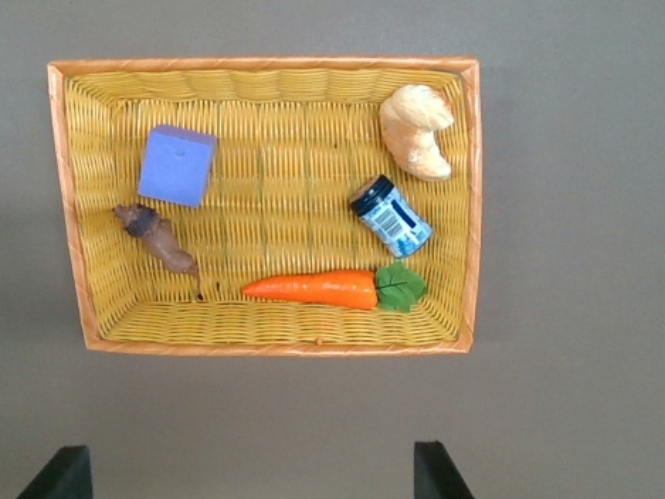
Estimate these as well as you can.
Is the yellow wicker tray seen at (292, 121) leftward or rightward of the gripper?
right
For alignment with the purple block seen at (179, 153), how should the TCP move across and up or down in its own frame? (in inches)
left: 4; up: 4
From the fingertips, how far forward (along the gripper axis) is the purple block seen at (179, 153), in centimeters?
36
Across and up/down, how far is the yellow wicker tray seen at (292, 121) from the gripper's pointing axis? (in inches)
right: 1; up: 6
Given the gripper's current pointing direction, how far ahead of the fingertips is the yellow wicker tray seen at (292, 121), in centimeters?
42
